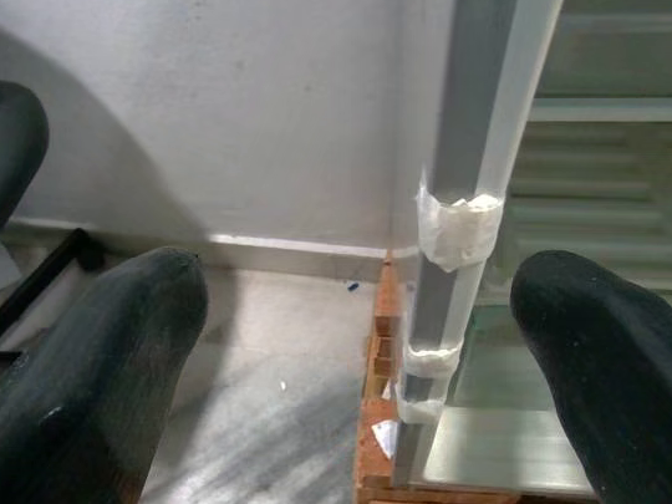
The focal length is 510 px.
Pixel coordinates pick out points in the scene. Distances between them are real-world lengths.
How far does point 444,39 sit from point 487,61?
15 mm

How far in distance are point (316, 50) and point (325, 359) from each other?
1.715ft

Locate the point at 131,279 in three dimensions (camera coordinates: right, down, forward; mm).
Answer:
(-31, 4, 76)

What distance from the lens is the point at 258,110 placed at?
2.464ft

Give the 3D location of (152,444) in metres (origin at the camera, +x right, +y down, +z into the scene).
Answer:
(-0.029, 0.030, 0.079)

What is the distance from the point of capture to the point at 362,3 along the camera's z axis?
1.986ft

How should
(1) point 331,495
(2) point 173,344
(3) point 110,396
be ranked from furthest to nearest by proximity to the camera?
(1) point 331,495
(2) point 173,344
(3) point 110,396

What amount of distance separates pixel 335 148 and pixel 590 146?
386 mm

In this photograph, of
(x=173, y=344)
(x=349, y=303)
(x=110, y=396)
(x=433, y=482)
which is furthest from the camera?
(x=349, y=303)

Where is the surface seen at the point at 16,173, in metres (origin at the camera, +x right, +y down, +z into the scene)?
(-0.380, -0.093, 0.595)

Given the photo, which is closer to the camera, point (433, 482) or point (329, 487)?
point (433, 482)

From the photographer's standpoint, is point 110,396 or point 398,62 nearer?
point 110,396

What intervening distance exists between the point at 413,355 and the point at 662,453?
0.843 ft

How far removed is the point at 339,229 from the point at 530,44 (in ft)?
2.496

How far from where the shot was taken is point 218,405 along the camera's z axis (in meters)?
0.871

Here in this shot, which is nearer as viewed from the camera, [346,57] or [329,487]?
[346,57]

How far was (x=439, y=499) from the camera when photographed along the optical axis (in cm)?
67.1

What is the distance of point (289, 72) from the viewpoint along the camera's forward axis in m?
0.696

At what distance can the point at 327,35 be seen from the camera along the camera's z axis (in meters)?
0.644

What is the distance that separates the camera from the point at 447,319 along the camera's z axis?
280mm

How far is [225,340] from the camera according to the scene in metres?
0.947

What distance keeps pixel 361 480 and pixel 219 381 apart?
359mm

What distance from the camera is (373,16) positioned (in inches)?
24.21
